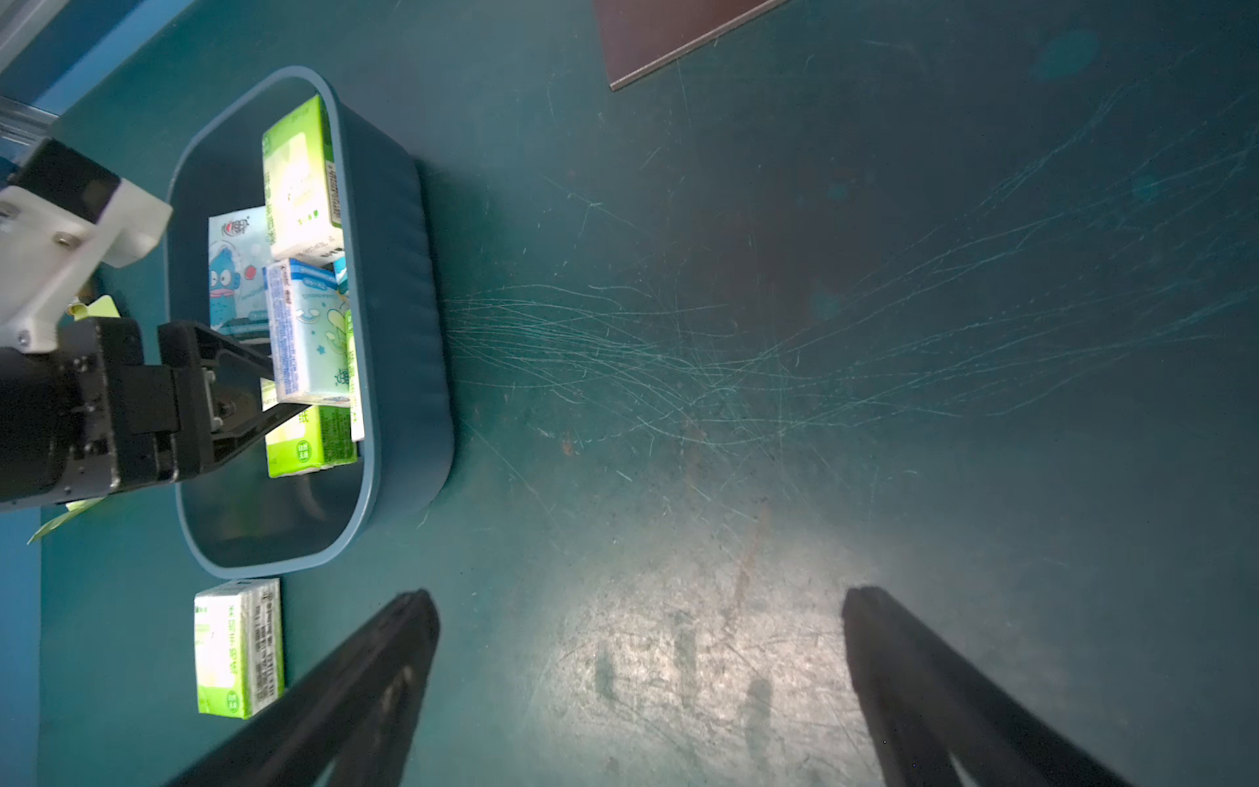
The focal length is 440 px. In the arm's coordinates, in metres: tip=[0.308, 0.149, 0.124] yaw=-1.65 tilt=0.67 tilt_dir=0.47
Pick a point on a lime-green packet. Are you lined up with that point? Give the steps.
Lime-green packet: pixel (238, 648)
Where the gripper would land, going straight down: (728, 516)
Gap right in the picture ~ -0.316 m
Gap up in the picture ~ -0.102 m
Picture right, in the arm's axes = (cos(yaw), sin(yaw)) = (cos(-1.65), sin(-1.65)) = (-0.079, -0.997)
Picture up, in the arm's axes = (-sin(yaw), cos(yaw)) = (0.997, -0.079)
Move = gap right * picture right + gap up * picture up = -0.316 * (-0.079, -0.997) + (-0.102) * (0.997, -0.079) = (-0.077, 0.323) m
New position = tip + move = (0.308, 0.149) + (-0.077, 0.323) = (0.231, 0.472) m
Length of the move = sqrt((-0.077)**2 + 0.323**2) = 0.332 m
Lined up (within 0.02 m)? 0.332 >= 0.02, so no
